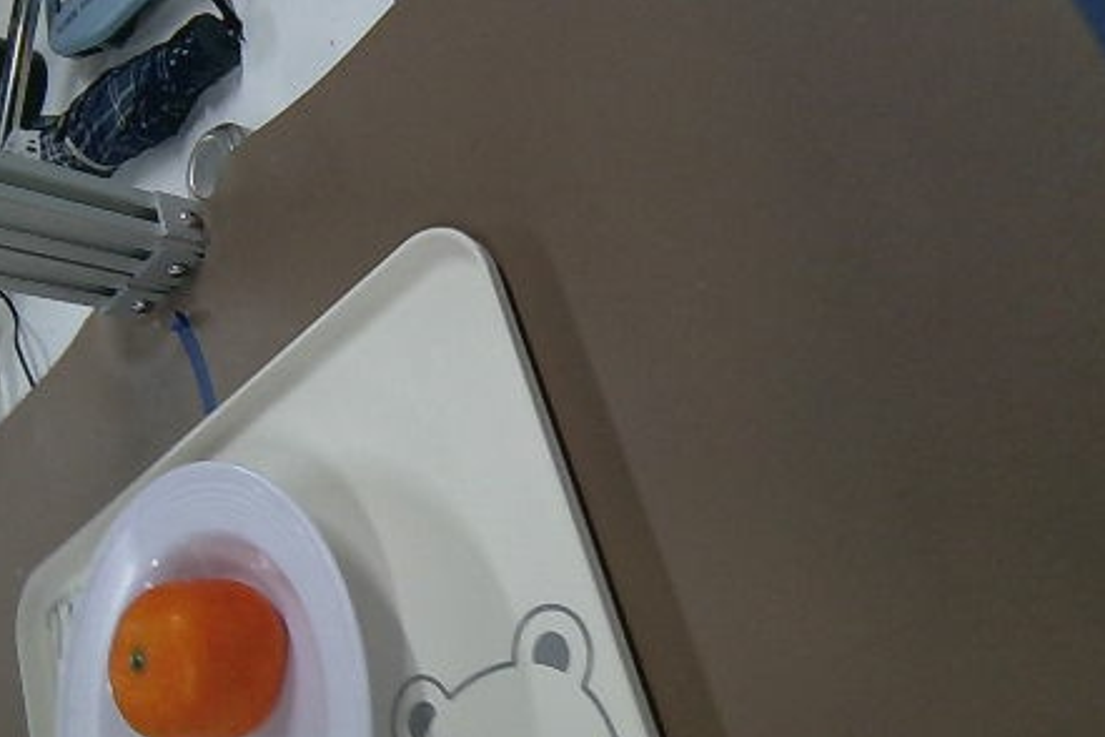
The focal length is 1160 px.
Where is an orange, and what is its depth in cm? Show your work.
Pixel: (196, 658)
Edge pixels: (108, 661), (286, 661)
Apparent size = 286 - 108 = 178 px
Actual size: about 7.2 cm
Depth = focal length * actual size / apparent size = 1160 * 7.2 / 178 = 46.9 cm
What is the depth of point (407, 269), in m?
0.46
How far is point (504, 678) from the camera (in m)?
0.42
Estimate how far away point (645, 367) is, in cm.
39.2
